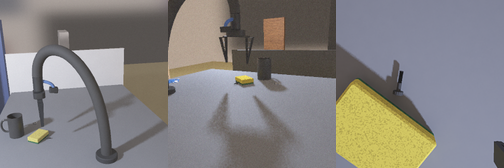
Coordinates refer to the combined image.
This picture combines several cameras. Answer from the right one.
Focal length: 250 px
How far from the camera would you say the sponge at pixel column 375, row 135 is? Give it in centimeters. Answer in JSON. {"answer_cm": 21.6}
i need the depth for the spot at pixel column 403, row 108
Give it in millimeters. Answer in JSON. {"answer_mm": 239}
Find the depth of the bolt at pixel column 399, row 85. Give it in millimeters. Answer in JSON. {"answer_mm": 228}
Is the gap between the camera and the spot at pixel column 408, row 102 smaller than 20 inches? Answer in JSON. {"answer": true}
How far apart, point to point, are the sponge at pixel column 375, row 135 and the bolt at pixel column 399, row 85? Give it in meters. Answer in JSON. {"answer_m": 0.048}
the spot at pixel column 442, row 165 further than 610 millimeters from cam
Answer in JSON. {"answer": false}
